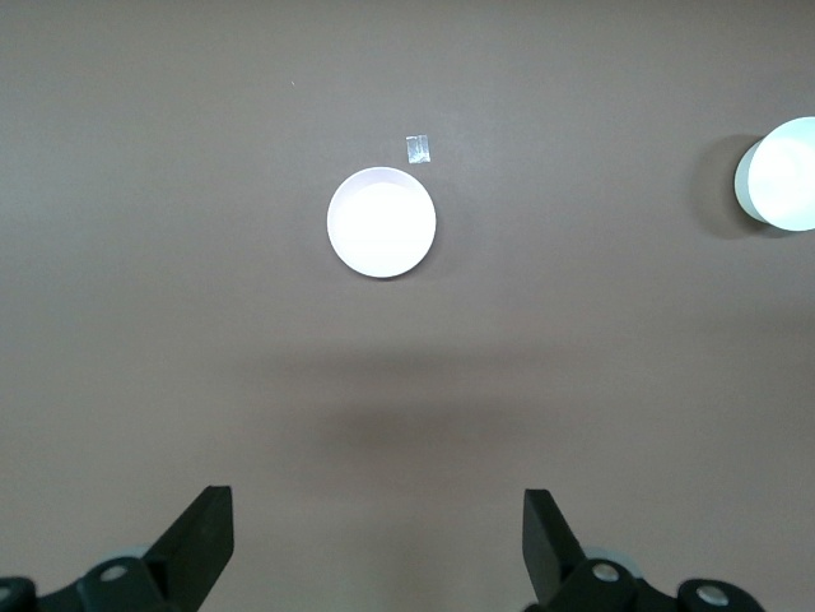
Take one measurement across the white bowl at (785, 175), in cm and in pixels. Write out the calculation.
True span ≈ 10.4 cm
Edges: (774, 129), (774, 227)
Span in pixels = 227 − 129 = 98 px
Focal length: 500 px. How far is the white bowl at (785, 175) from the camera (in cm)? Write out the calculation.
Distance = focal length × true span ÷ span in pixels = 500 × 10.4 ÷ 98 = 53.1 cm
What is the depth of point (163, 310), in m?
0.60
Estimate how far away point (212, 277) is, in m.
0.60
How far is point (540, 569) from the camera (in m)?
0.13
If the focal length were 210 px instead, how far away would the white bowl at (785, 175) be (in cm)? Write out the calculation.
Distance = focal length × true span ÷ span in pixels = 210 × 10.4 ÷ 98 = 22.3 cm
